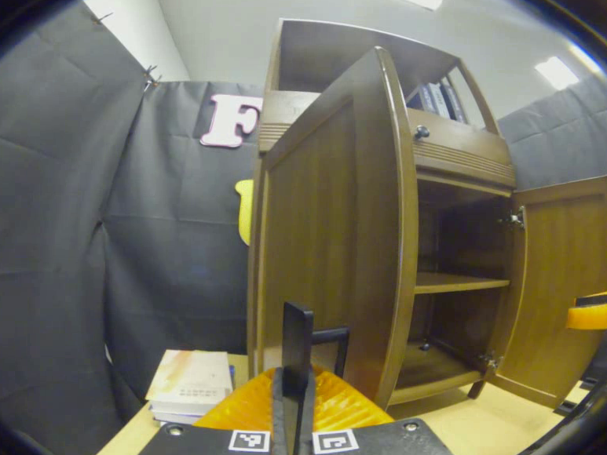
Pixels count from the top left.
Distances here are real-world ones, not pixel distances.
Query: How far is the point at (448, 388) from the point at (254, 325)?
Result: ~0.545 metres
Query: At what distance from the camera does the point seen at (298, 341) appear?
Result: ~0.115 metres
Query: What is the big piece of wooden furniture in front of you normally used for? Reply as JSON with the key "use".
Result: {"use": "storing things"}
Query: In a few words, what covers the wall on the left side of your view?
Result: Dark, cloth-like sheeting.
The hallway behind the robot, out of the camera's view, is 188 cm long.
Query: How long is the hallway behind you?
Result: The hallway behind me is 188 cm long.
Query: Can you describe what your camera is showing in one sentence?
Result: A brown wooden cabinet stands with its doors open in front of dark cloth-like walls, with a stack of books at the lower left and black and orange gripper parts along the bottom.
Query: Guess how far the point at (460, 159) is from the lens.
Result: ~0.469 metres
